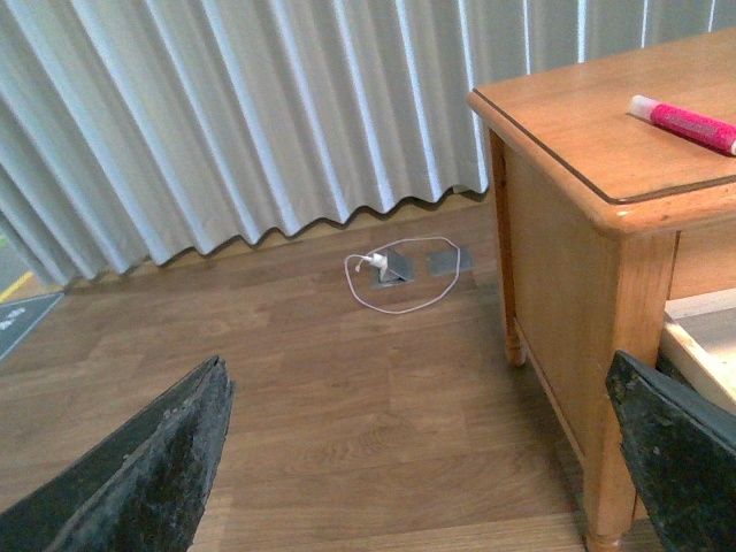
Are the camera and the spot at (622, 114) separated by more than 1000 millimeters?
No.
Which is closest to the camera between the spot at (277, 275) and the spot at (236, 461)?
The spot at (236, 461) is nearer.
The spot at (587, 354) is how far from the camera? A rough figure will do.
Looks like 421 millimeters.
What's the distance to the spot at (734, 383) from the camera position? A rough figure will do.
Approximately 302 millimeters.
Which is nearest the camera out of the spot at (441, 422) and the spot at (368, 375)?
The spot at (441, 422), it seems.
